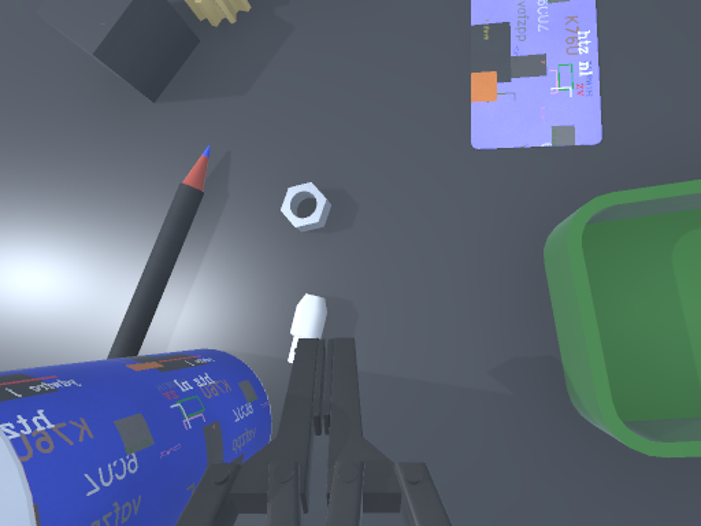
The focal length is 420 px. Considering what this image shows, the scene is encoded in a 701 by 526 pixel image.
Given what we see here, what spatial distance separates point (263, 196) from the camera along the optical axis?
0.205 metres

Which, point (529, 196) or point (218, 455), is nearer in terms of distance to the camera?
point (218, 455)

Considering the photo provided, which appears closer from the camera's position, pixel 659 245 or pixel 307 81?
pixel 659 245

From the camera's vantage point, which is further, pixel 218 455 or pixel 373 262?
pixel 373 262

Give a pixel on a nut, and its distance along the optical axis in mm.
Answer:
(297, 199), 196 mm

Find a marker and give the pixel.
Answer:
(160, 262)

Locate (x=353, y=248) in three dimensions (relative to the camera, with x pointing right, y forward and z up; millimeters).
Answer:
(2, 193, 7)

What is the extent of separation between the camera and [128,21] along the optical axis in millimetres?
188

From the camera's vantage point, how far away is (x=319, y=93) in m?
0.207

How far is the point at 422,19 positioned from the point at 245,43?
0.092 m

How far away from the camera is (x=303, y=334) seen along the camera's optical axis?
17.8cm

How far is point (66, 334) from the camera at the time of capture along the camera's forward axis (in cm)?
21.5

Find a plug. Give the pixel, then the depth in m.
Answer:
(308,321), 0.179 m

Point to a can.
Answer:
(123, 436)

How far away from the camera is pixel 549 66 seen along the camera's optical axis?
0.186 metres

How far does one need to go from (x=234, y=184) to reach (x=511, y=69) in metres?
0.142

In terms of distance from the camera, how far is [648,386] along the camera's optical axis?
0.159 meters

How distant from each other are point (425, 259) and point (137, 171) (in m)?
0.158

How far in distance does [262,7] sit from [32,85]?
145mm

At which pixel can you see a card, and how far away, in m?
(534,74), 0.187 m

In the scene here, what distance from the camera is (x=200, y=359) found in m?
0.166

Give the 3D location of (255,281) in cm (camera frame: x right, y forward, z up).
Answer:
(-4.6, 20.0, -0.9)
